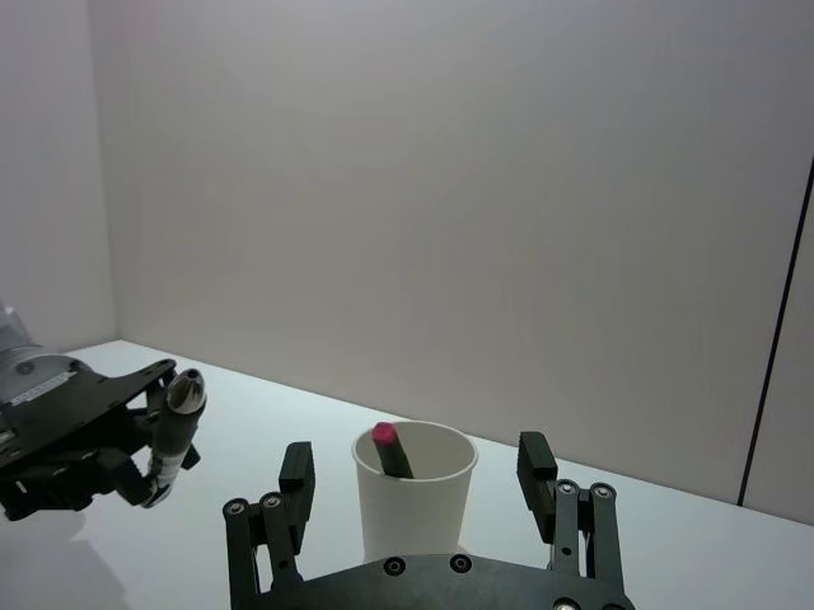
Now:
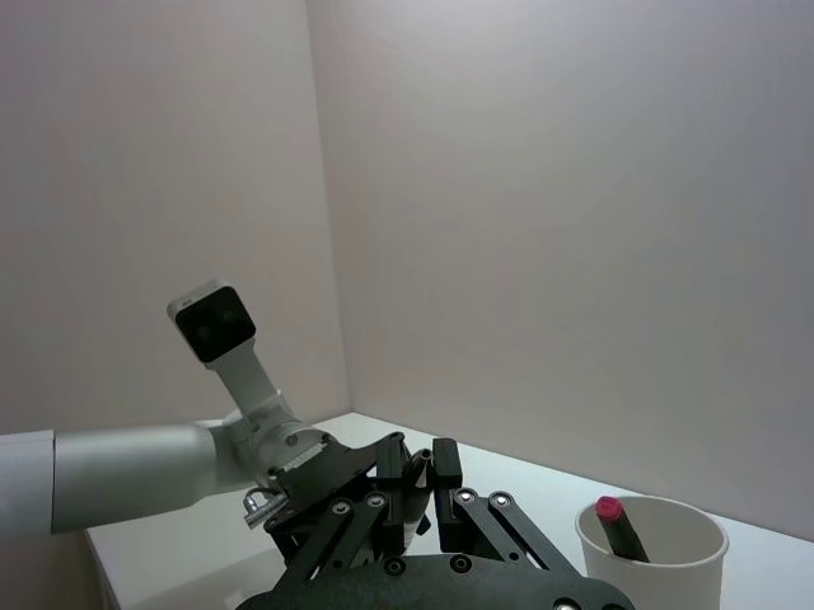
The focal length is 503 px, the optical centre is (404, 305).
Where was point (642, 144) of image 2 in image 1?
[448, 91]
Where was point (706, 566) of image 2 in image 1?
[459, 477]
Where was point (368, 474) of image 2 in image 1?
[128, 406]
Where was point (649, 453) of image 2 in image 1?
[421, 383]
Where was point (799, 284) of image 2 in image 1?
[554, 241]
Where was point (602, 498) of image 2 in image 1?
[378, 424]
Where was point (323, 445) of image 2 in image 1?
[71, 374]
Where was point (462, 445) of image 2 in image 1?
[243, 376]
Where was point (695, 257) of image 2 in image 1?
[479, 208]
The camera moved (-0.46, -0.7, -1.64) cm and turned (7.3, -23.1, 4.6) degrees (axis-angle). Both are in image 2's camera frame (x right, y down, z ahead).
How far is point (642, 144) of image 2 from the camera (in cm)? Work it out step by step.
In image 1: (448, 91)
Lens distortion: small
Corrected for the turn = (448, 91) rotated by (-7.3, 23.1, -4.6) degrees = (647, 132)
Shift in y = 132 − 144 = -12 px
Pixels from centre = 132 − 305 = -173 px
Depth = (focal length × move down − pixels from centre × move ahead) ÷ shift = (503 × (-0.7) − (-173) × (-1.64)) ÷ (-12) = (-352.1 − 283.72) ÷ (-12) = -635.82 ÷ (-12) = 53.0 cm
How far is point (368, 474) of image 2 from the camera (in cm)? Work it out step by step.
In image 1: (128, 406)
Lens distortion: small
Corrected for the turn = (128, 406) rotated by (-7.3, 23.1, -4.6) degrees = (360, 472)
Shift in x = 360 − 368 = -8 px, too small to triangulate
Estimated depth ≈ 29.5 cm
